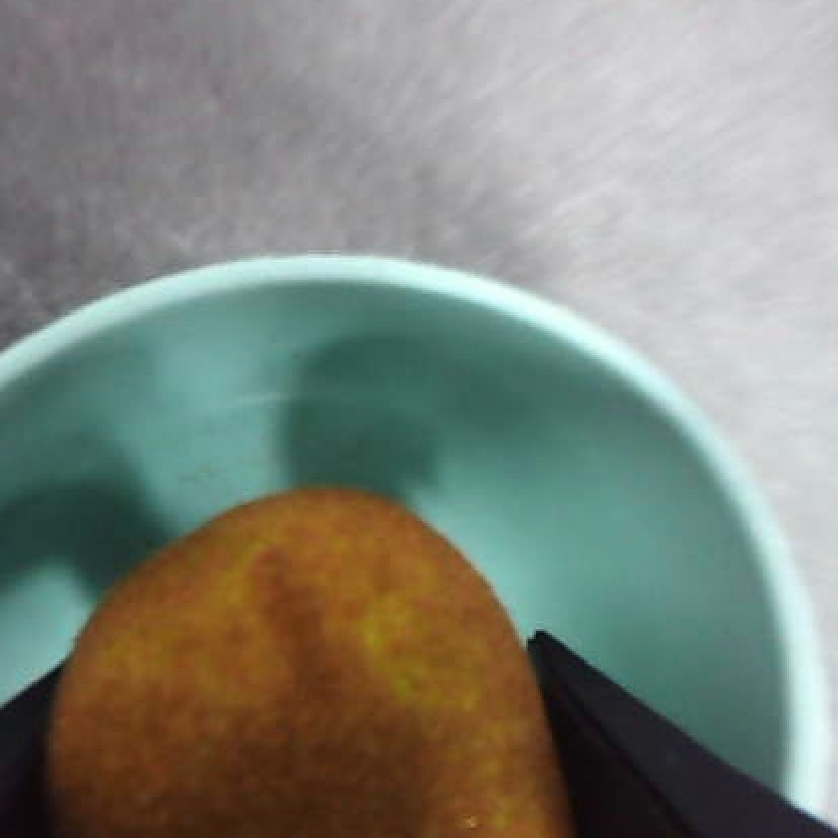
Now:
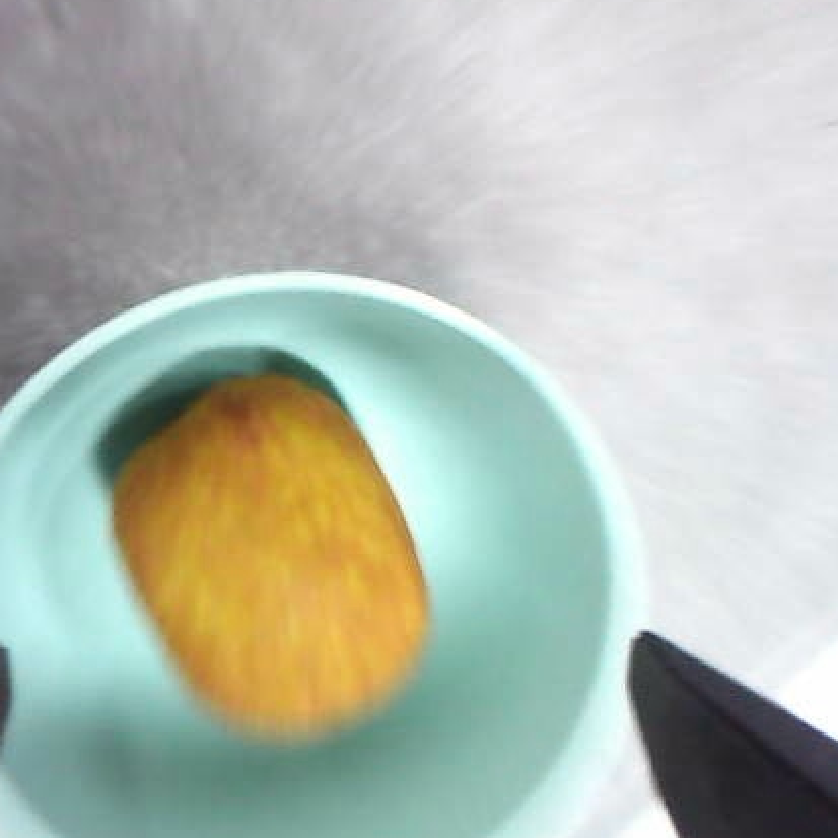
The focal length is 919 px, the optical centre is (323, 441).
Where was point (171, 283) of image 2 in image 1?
[184, 258]
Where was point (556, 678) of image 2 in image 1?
hidden
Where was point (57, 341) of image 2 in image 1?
[25, 321]
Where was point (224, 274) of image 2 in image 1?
[254, 256]
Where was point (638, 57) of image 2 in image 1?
[798, 37]
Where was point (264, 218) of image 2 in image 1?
[314, 187]
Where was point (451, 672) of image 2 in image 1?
hidden
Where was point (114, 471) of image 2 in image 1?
moved
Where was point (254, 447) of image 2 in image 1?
moved
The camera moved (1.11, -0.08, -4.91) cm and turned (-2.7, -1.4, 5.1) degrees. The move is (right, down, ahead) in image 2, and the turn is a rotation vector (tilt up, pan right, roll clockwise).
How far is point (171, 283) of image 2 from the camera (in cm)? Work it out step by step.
Same point in image 1: (184, 258)
Lens distortion: small
Without the rotation = (184, 258) rotated by (2.7, 1.4, -5.1) degrees = (188, 226)
Disparity in y = 226 - 283 = -57 px
Pixels from centre = 226 - 441 = -215 px
Depth = (focal length · move down - pixels from centre · move ahead) / disparity = (919 · (-0.08) - (-215) · (-4.91)) / (-57) = (-73.52 - 1055.65) / (-57) = -1129.17 / (-57) = 19.8 cm
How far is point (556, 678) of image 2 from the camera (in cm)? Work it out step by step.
Same point in image 1: hidden, so can't triangulate
Depth ≈ 18.5 cm
